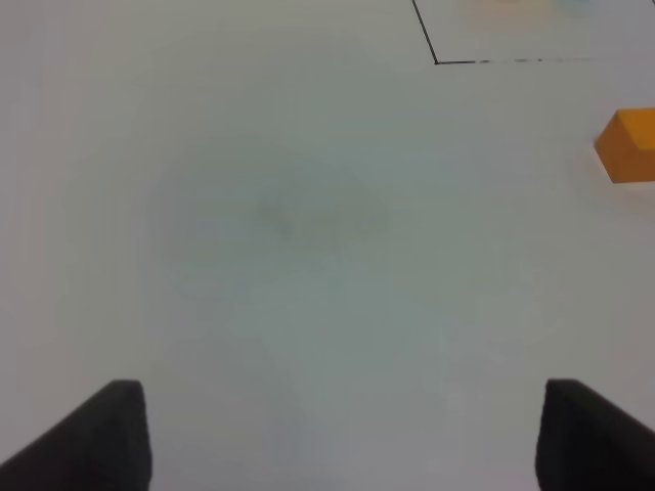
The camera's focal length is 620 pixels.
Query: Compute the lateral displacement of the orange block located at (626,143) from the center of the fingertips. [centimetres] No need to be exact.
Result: 20 cm to the right, more or less.
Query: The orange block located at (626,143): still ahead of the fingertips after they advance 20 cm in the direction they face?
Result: yep
